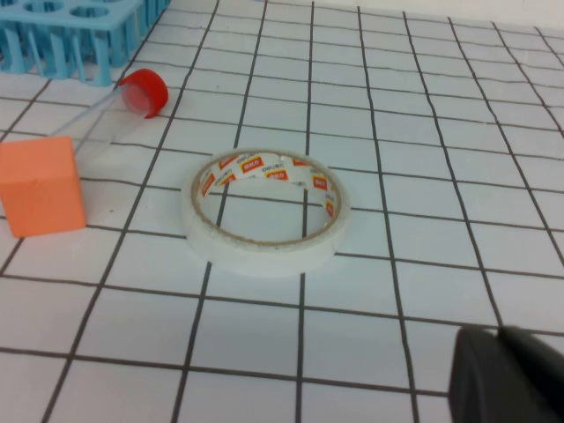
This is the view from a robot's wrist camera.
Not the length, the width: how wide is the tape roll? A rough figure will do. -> Approx. 9 cm.
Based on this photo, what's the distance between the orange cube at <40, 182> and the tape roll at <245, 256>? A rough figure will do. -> Approx. 11 cm.
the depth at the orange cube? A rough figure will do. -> Approx. 27 cm.
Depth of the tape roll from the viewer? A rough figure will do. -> Approx. 28 cm.
